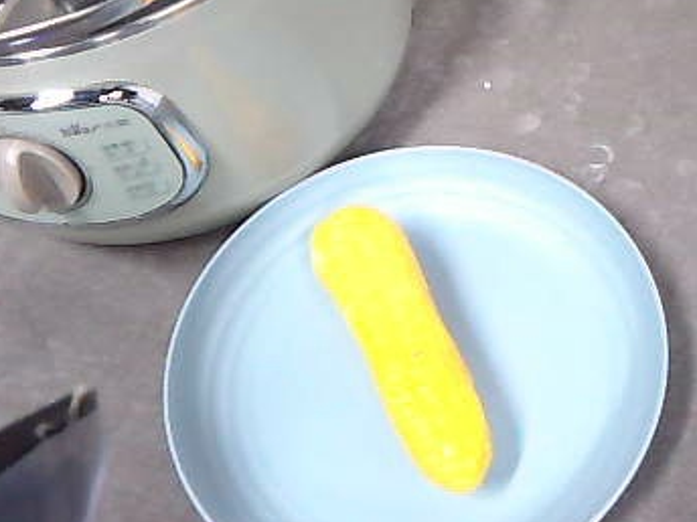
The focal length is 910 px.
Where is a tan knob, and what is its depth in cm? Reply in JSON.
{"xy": [31, 170], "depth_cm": 35.9}
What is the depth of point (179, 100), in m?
0.353
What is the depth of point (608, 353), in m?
0.365
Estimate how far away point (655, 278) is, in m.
0.388
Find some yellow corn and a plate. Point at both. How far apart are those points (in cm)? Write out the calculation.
Yellow corn: at (363, 259), depth ≈ 36.8 cm
Plate: at (292, 462), depth ≈ 36.1 cm
Offset across the image ≈ 8.4 cm
Depth offset = 36.8 − 36.1 = 0.7 cm
Straight-line distance = √(offset across the image² + depth offset²) = √(8.4² + 0.7²) = 8.4 cm
